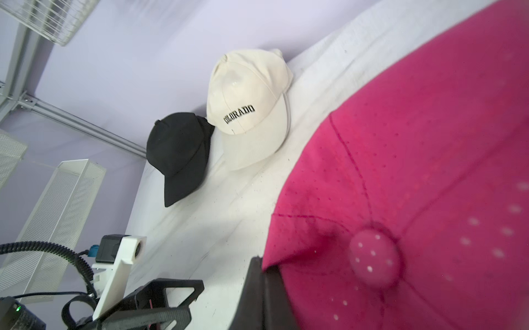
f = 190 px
(1) For a two-finger grasp, how wide is the black cap? Report lengths in centimetres.
Solution: 17 cm
(2) Whats the length of the black cap
Report lengths in centimetres.
Solution: 24 cm
